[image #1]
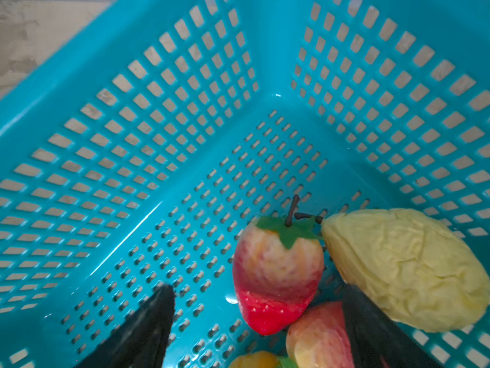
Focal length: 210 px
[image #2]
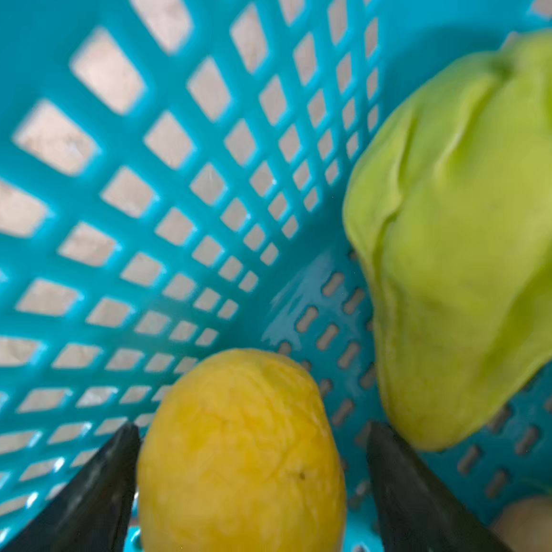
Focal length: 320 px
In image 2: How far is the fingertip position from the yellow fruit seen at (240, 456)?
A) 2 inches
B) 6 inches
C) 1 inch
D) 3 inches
C
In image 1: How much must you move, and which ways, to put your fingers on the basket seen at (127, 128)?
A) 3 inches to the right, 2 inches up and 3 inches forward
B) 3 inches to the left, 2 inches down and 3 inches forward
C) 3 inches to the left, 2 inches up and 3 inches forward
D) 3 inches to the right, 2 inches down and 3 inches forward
C
